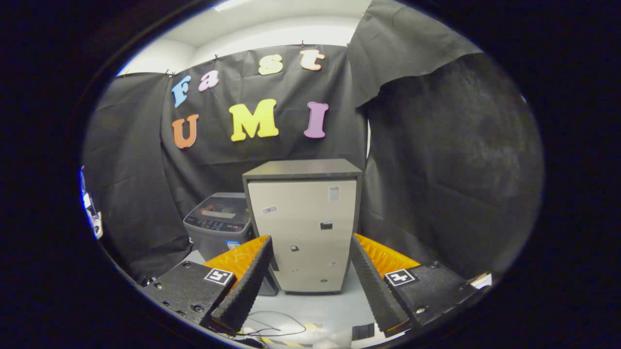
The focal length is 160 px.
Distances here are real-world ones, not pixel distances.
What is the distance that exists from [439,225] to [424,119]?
0.473m

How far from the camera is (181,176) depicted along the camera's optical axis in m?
1.000

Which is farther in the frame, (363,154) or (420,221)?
(363,154)

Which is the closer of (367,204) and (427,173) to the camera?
(427,173)

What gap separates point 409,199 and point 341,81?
104.7 centimetres

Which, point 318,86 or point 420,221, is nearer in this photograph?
point 420,221

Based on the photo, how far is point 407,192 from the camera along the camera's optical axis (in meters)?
0.662

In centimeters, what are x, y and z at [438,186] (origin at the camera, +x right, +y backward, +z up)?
(46.1, -44.7, -4.5)

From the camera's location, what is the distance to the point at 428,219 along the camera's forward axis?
504 millimetres

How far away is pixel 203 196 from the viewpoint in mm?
1086

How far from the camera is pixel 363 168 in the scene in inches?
41.18

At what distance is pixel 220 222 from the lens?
0.564 meters

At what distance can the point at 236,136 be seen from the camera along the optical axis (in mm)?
998

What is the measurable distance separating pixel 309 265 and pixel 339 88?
1.280m

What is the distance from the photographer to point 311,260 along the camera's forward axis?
0.555m

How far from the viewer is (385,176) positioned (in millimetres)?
868

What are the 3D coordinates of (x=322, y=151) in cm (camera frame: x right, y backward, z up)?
(5.7, -110.6, 19.9)

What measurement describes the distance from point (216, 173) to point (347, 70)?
1394 millimetres

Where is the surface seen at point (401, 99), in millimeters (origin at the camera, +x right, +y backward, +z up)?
(399, -548, 406)

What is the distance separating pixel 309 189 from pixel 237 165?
821 mm

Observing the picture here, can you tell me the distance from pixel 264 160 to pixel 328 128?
1.740ft
